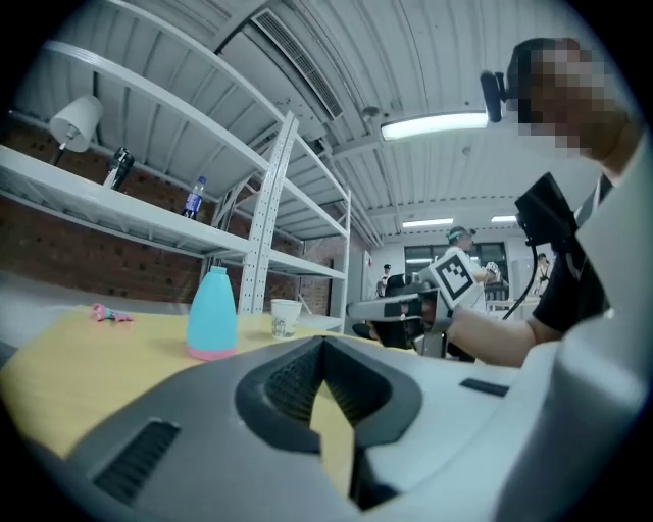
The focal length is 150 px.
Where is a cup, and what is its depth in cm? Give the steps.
Position in the image: (287, 310)
Edge pixels: (272, 319), (298, 319)
Apparent span = 298 − 272 = 26 px
Real span ≈ 6.0 cm
Depth = focal length × real span / apparent span = 150 × 6.0 / 26 = 34.6 cm
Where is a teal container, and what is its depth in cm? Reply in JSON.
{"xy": [211, 319], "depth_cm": 19.0}
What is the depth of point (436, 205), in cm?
283.7
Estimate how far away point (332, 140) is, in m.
1.838
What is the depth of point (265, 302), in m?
1.421
